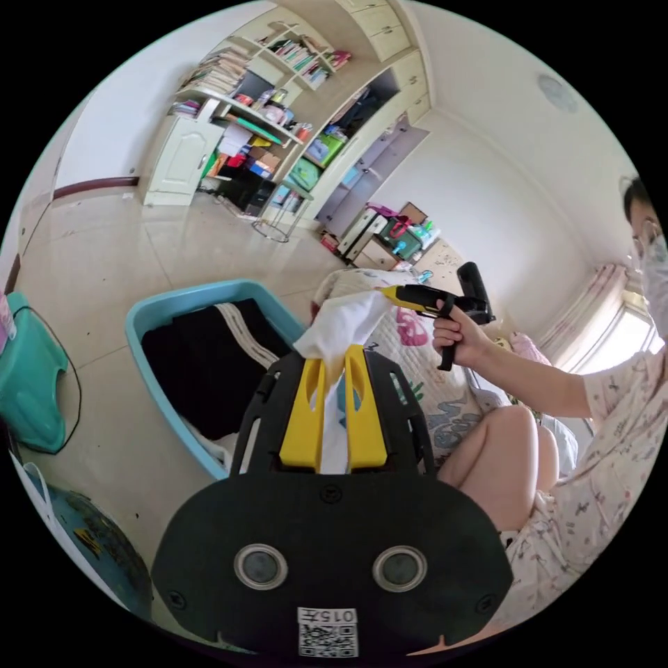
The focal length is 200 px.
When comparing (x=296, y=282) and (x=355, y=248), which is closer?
(x=296, y=282)

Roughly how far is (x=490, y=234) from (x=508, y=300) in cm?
113.9

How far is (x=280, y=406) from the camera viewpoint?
0.261ft

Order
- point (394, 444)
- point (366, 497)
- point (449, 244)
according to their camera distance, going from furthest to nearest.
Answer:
point (449, 244) → point (394, 444) → point (366, 497)

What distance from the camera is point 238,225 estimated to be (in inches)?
64.55

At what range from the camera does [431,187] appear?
2.38 meters

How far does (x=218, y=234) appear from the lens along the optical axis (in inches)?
52.65

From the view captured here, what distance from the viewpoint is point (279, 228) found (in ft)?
7.33

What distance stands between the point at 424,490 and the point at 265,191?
8.263 ft

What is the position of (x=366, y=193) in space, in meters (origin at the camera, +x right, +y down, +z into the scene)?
(0.521, -2.537, 2.773)

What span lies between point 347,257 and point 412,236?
3.427 feet

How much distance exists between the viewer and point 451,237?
2591 millimetres

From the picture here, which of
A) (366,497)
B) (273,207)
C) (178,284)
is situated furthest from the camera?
(273,207)

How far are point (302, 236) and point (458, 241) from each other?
8.125ft

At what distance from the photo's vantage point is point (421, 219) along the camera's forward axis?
2652mm

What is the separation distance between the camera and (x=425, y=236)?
255.4 centimetres

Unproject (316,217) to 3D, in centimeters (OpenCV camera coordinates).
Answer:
(-35.6, -223.6, 310.5)

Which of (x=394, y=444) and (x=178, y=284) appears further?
(x=178, y=284)

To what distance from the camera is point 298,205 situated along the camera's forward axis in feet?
7.91

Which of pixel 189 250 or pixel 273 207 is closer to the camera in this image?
pixel 189 250

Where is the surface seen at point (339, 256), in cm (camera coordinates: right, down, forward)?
(5.1, -135.0, 293.2)

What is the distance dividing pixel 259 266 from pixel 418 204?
2.81 meters

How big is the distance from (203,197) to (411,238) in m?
2.85
